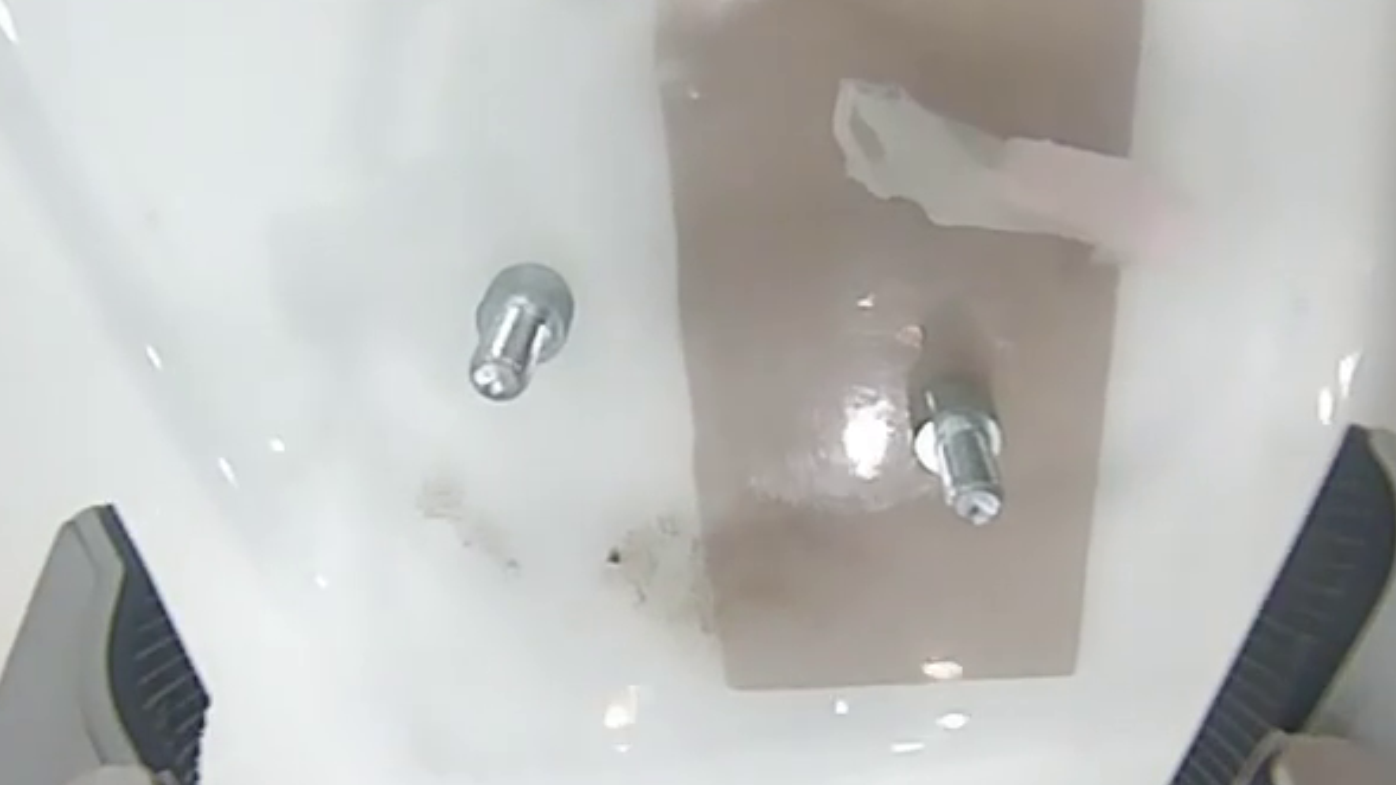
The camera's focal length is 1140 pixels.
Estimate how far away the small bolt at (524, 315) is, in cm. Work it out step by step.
True size ≈ 1.9 cm
Edge pixels: (514, 397), (531, 265)
Size in pixels = sqrt((531 - 514)^2 + (397 - 265)^2) = 133 px
Distance = focal length * true size / size in pixels = 1140 * 1.9 / 133 = 16.3 cm
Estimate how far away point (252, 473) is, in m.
0.18
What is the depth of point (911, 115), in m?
0.15
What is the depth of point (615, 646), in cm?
20.4
